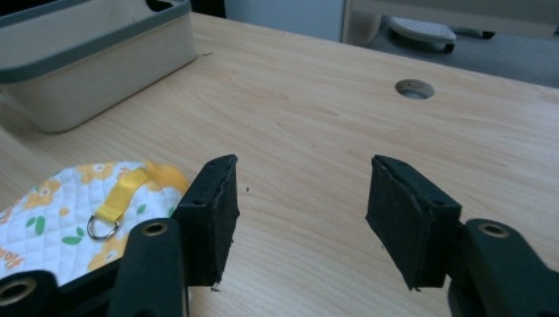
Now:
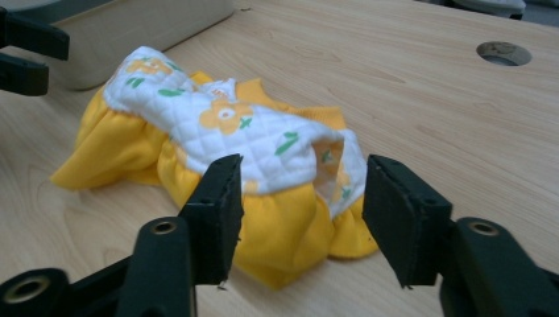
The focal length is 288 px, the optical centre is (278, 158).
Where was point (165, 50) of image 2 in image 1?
[135, 94]
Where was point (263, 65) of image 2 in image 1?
[222, 104]
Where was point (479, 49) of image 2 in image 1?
[397, 86]
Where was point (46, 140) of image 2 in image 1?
[26, 180]
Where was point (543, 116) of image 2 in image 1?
[439, 139]
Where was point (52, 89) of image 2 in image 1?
[29, 132]
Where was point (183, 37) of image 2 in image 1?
[151, 81]
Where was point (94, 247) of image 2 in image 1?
hidden
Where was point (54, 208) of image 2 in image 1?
hidden
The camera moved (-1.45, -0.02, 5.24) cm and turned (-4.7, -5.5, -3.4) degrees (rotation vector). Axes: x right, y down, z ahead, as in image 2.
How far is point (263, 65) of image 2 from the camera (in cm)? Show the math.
In image 1: (222, 104)
Lens distortion: small
Corrected for the turn = (222, 104) rotated by (4.7, 5.5, 3.4) degrees = (253, 78)
Parallax in y = 78 - 65 = 13 px
Pixels from centre = 78 - 158 = -80 px
Depth = (focal length * move down - pixels from centre * move ahead) / parallax = (288 * (-0.02) - (-80) * 5.24) / 13 = (-5.76 - (-419.2)) / 13 = 413.44 / 13 = 31.8 cm
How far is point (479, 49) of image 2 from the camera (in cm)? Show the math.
In image 1: (397, 86)
Lens distortion: small
Corrected for the turn = (397, 86) rotated by (4.7, 5.5, 3.4) degrees = (439, 65)
Parallax in x = 439 - 479 = -40 px
Pixels from centre = 439 - 278 = 161 px
Depth = (focal length * move right - pixels from centre * move ahead) / parallax = (288 * (-1.45) - 161 * 5.24) / (-40) = (-417.6 - 843.64) / (-40) = -1261.24 / (-40) = 31.5 cm
